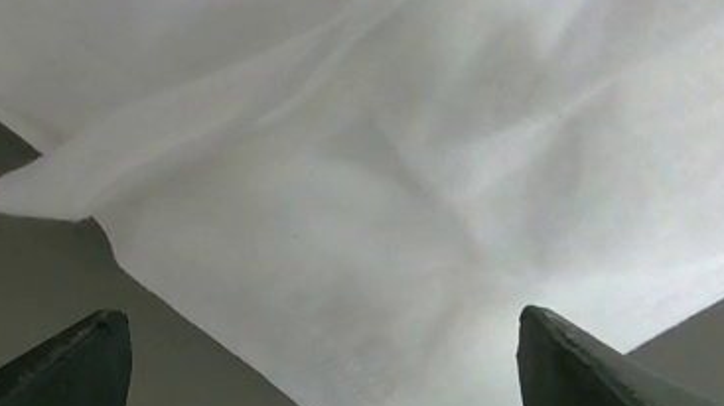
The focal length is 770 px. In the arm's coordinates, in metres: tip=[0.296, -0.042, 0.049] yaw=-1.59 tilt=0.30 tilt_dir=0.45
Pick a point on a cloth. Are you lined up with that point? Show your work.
Cloth: pixel (395, 50)
Spot straight below the gripper: (341, 240)
Offset right in the image: about 0.010 m
Offset up in the image: about 0.045 m
Image right, in the arm's axes = (cos(yaw), sin(yaw)) = (cos(-1.59), sin(-1.59)) = (-0.019, -1.000)
Image up, in the arm's axes = (-sin(yaw), cos(yaw)) = (1.000, -0.019)
Move = offset right * image right + offset up * image up = 0.010 * (-0.019, -1.000) + 0.045 * (1.000, -0.019) = (0.045, -0.011) m
Target = tip + move = (0.296, -0.042) + (0.045, -0.011) = (0.341, -0.053) m
Length of the move = sqrt(0.045^2 + (-0.011)^2) = 0.046 m
Lined up (within 0.02 m)? 0.046 >= 0.02, so no
